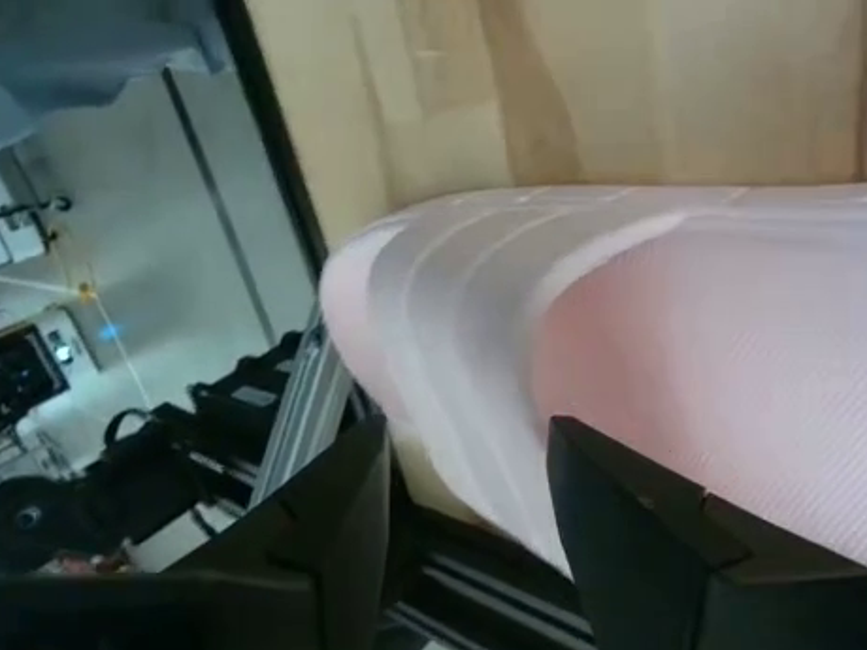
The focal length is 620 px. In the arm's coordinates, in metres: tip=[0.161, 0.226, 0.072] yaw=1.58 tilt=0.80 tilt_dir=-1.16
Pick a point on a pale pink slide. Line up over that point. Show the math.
Pale pink slide: pixel (768, 340)
Spot straight below the gripper: (671, 280)
Error right in the picture ≈ 0.025 m
Error up in the picture ≈ -0.006 m
Picture right, in the arm's axes = (cos(yaw), sin(yaw)) = (cos(1.58), sin(1.58)) = (-0.009, 1.000)
Picture up, in the arm's axes = (-sin(yaw), cos(yaw)) = (-1.000, -0.009)
Move = error right · picture right + error up · picture up = 0.025 · (-0.009, 1.000) + (-0.006) · (-1.000, -0.009) = (0.006, 0.025) m
Goal = tip + move = (0.161, 0.226) + (0.006, 0.025) = (0.167, 0.251) m
Distance to move = √(0.006² + 0.025²) = 0.026 m
Lined up before the move (within 0.02 m)? 0.026 ≥ 0.02, so no
